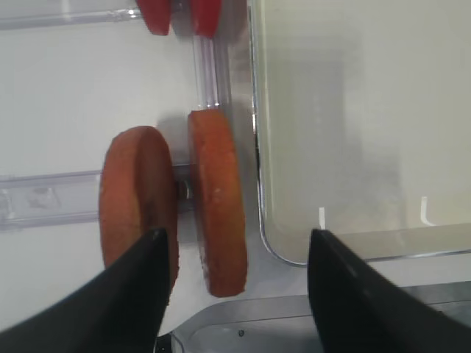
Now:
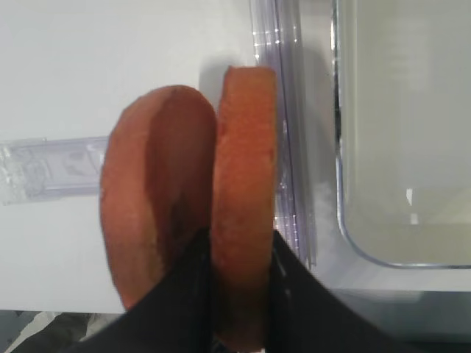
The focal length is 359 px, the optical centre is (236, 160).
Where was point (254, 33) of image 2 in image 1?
[198, 96]
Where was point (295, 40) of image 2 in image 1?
[227, 102]
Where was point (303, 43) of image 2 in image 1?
[232, 103]
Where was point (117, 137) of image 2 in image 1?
[111, 154]
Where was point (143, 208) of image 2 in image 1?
[132, 199]
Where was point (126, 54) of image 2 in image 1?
[97, 106]
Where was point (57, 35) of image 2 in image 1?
[38, 90]
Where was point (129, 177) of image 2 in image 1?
[122, 179]
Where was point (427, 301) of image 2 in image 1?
hidden
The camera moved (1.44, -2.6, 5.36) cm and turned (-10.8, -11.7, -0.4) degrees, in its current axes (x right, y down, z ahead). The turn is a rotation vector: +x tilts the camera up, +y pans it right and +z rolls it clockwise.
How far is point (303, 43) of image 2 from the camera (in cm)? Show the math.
Same point in image 1: (232, 103)
Lens distortion: small
Corrected for the turn = (232, 103) rotated by (10.8, 11.7, 0.4) degrees = (309, 29)
Shift in y = 29 - 43 = -14 px
Pixels from centre = 29 - 160 = -131 px
Depth = (focal length * move down - pixels from centre * move ahead) / shift = (359 * (-2.6) - (-131) * 5.36) / (-14) = (-933.4 - (-702.16)) / (-14) = -231.24 / (-14) = 16.5 cm
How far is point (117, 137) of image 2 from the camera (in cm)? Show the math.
Same point in image 1: (111, 154)
Lens distortion: small
Corrected for the turn = (111, 154) rotated by (10.8, 11.7, 0.4) degrees = (188, 86)
Shift in x = 188 - 117 = 71 px
Pixels from centre = 188 - 236 = -48 px
Depth = (focal length * move right - pixels from centre * move ahead) / shift = (359 * 1.44 - (-48) * 5.36) / 71 = (516.96 - (-257.28)) / 71 = 774.24 / 71 = 10.9 cm
